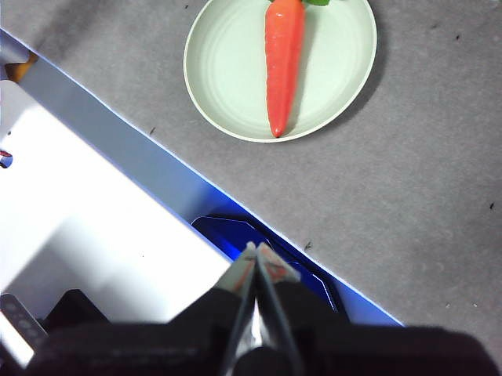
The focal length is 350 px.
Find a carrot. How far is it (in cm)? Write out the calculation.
Pixel: (284, 63)
Opposite edges: (266, 68), (298, 68)
Size in the image = 298 - 266 = 32 px
Real size: about 3.2 cm
Depth = focal length * real size / size in the image = 350 * 3.2 / 32 = 35.0 cm
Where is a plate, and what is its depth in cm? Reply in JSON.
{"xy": [228, 70], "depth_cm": 39.2}
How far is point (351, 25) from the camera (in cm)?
36.4
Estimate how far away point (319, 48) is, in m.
0.372
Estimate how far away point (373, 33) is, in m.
0.336
